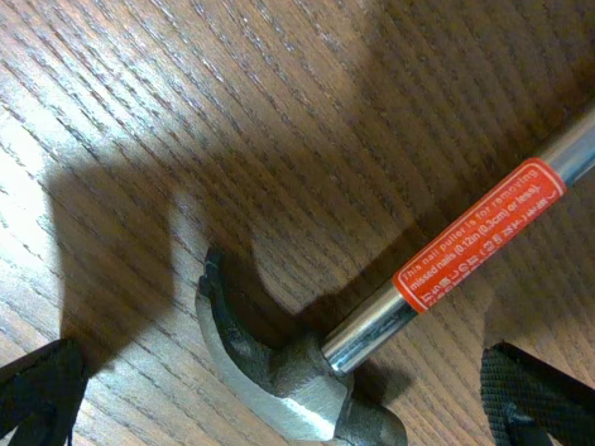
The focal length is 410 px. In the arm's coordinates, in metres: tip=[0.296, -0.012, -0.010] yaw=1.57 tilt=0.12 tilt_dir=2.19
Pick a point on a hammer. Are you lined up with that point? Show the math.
Hammer: at (292, 382)
Going straight down, the gripper lands at: (278, 364)
Offset right in the picture ≈ 0.002 m
Offset up in the picture ≈ 0.002 m
Picture right, in the arm's axes = (cos(yaw), sin(yaw)) = (cos(1.57), sin(1.57)) = (0.001, 1.000)
Picture up, in the arm's axes = (-sin(yaw), cos(yaw)) = (-1.000, 0.001)
Move = offset right × picture right + offset up × picture up = 0.002 × (0.001, 1.000) + 0.002 × (-1.000, 0.001) = (-0.002, 0.002) m
Target = tip + move = (0.296, -0.012) + (-0.002, 0.002) = (0.294, -0.010) m
Distance to move = √((-0.002)² + 0.002²) = 0.003 m
Lined up (within 0.02 m)? 0.003 < 0.02, so yes
